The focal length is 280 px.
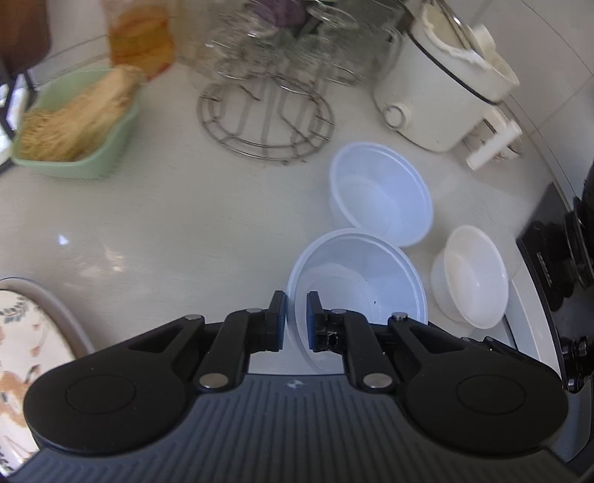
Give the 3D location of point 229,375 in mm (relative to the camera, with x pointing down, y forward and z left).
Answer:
(35, 62, 17)

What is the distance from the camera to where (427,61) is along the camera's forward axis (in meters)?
0.266

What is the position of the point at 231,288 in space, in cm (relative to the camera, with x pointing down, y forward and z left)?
(4.6, 23.0, 5.5)

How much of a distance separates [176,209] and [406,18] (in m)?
0.386

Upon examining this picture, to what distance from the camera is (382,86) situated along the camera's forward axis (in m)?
0.357

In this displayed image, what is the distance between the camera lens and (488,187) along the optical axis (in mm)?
401

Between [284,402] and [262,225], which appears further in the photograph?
[262,225]

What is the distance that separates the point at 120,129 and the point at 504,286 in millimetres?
434

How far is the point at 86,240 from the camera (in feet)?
0.677

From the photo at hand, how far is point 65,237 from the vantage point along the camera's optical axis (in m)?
0.200

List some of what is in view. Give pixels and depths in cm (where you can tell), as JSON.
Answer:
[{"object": "white cooker", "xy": [438, 93], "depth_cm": 28.5}, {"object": "patterned plate", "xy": [22, 334]}, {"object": "black stove", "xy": [557, 242]}, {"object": "white bowl", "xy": [475, 275], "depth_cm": 29.8}, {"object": "green basket", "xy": [74, 130], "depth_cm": 18.2}]

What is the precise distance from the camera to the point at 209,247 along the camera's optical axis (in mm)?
239

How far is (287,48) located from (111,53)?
0.233 metres

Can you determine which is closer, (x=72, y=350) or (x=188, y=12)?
(x=72, y=350)

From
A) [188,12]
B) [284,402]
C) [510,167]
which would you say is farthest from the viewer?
[510,167]

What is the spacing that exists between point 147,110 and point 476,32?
0.434m

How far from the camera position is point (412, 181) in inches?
11.32

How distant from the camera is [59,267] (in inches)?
7.41
